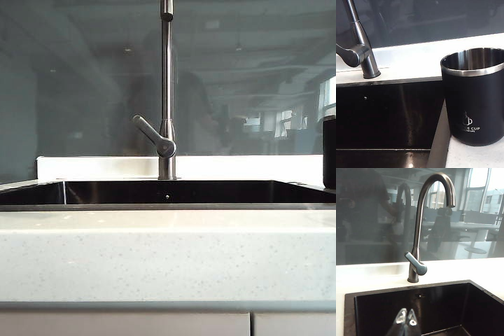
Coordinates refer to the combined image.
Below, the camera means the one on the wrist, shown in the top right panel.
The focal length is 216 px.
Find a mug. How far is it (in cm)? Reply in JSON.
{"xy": [477, 99], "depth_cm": 25.5}
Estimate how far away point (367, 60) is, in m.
0.571
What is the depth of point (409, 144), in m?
0.568
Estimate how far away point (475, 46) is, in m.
0.567
